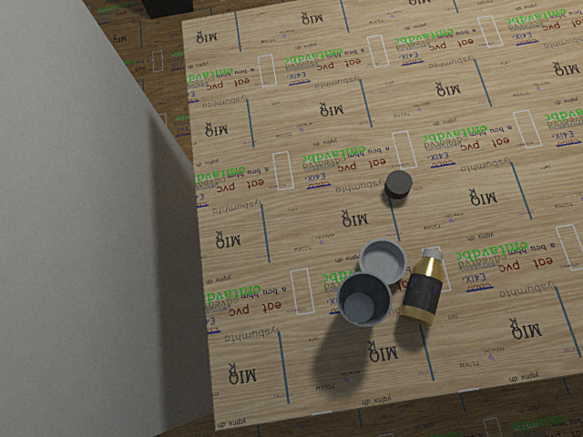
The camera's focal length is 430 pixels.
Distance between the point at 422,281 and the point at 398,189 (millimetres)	158
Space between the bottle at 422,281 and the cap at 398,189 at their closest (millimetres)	97
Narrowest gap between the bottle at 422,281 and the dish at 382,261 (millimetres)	8
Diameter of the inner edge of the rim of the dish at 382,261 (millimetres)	66
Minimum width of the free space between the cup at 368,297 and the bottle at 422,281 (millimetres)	30
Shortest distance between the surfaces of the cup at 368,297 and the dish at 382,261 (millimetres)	13
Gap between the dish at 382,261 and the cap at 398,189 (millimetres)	79
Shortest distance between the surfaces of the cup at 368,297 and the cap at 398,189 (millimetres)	163
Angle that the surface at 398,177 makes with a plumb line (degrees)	90
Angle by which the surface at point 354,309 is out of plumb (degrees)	90
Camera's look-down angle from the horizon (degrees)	71
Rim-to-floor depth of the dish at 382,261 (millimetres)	19
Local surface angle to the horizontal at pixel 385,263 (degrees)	0
